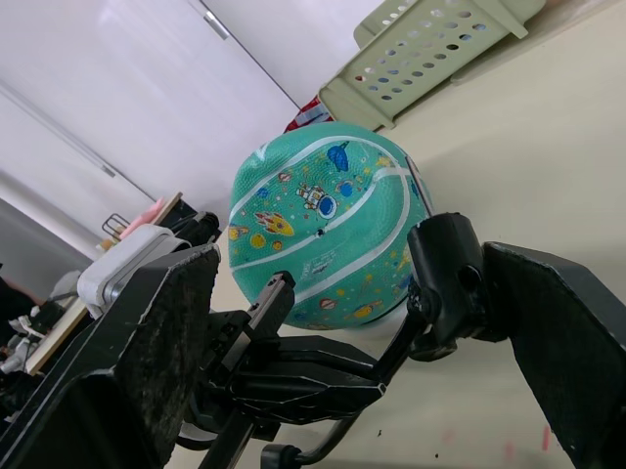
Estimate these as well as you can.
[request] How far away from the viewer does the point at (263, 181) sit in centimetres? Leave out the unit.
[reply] 29.6
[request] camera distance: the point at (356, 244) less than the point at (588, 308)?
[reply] No
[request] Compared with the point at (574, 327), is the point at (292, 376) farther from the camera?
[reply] Yes
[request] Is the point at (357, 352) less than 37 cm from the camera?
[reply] Yes
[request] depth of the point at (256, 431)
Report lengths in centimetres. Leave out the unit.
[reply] 18.1
